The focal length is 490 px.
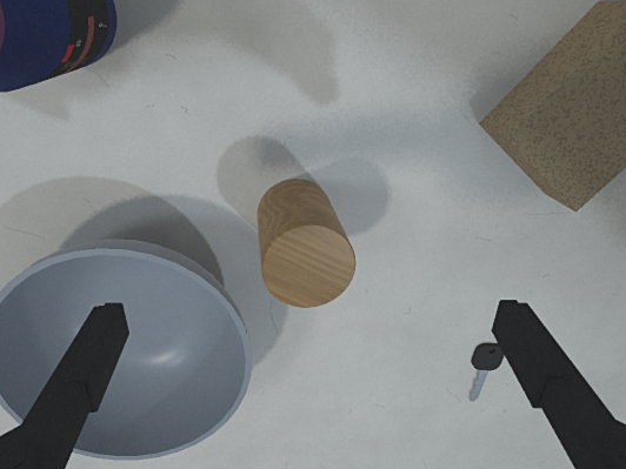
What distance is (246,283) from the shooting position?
0.878ft

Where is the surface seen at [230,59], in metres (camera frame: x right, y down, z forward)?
(-0.037, -0.078, 0.221)

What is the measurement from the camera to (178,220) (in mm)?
247

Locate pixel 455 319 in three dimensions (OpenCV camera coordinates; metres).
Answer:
(0.086, 0.051, 0.296)

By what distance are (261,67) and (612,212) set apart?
0.207 m

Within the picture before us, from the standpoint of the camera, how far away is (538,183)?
0.259 metres

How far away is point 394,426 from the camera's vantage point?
1.070ft

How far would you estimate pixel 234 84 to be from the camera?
225 mm

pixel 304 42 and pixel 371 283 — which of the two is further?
pixel 371 283

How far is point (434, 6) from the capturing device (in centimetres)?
22.4

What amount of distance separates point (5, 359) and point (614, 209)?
326 millimetres

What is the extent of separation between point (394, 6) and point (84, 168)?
0.528 feet

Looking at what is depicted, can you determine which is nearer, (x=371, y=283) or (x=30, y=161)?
(x=30, y=161)

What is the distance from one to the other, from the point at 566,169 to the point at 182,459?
11.07 inches

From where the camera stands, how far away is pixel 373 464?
1.112ft

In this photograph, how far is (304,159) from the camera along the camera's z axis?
0.800 ft
